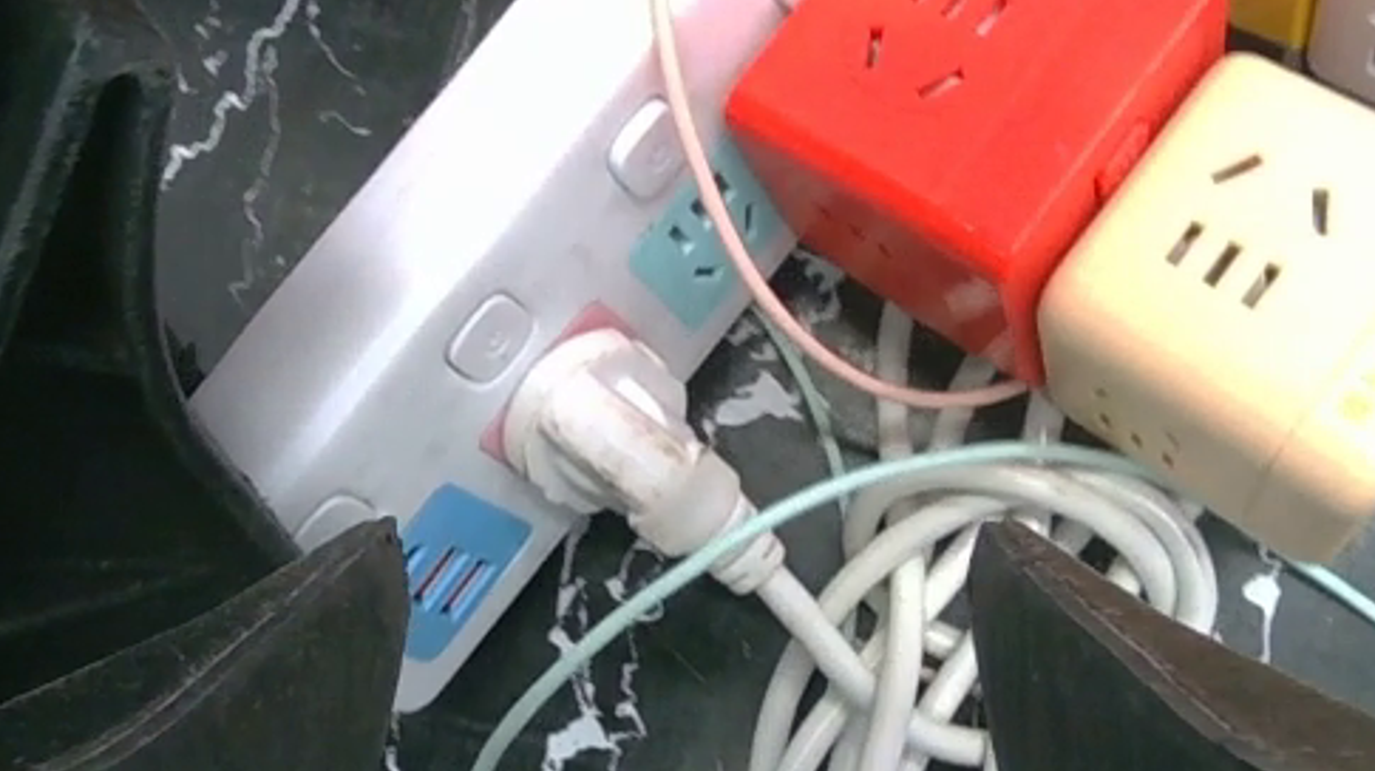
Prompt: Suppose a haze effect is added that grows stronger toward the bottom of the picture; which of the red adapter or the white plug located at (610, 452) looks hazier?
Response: the white plug

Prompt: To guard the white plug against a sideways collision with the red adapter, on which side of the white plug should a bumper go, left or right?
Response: right

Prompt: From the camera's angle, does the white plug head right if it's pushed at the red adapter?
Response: yes

